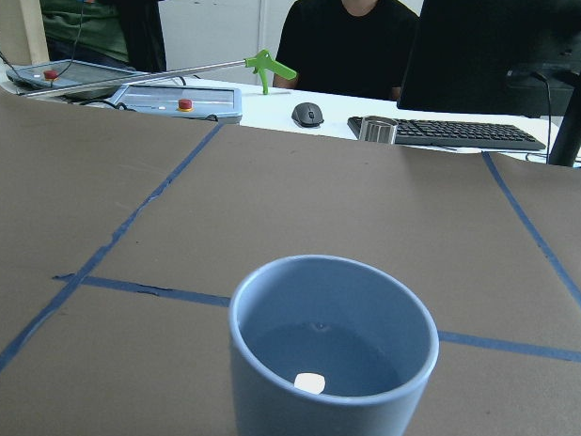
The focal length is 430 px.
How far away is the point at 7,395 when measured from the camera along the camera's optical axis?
0.780 feet

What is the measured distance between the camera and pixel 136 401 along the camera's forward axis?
0.795 ft

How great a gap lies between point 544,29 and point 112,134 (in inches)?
26.22

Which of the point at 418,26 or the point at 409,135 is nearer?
the point at 418,26

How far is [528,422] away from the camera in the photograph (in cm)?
25.4

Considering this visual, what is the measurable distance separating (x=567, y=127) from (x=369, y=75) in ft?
2.787

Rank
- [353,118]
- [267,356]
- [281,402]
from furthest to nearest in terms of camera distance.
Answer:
[353,118], [267,356], [281,402]

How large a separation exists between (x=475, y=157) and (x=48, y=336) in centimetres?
58.7

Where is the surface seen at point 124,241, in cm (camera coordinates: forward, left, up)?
(37.8, 14.5, -2.0)

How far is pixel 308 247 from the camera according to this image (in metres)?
0.396

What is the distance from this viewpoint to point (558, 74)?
712mm

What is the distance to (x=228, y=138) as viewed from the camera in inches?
24.62

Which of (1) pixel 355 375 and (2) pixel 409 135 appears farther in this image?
(2) pixel 409 135

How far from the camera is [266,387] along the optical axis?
0.141 meters

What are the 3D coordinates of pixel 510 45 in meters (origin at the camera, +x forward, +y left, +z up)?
(0.675, -0.343, 0.269)

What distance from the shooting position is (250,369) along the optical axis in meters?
0.144

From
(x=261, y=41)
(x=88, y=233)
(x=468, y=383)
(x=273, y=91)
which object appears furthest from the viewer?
(x=261, y=41)

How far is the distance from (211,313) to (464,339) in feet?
0.592

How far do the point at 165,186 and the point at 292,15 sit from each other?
3.867ft

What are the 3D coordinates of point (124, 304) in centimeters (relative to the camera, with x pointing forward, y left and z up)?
(30.9, 11.8, -6.2)

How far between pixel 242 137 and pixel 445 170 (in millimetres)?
288

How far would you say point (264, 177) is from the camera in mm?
520

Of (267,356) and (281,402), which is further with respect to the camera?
(267,356)
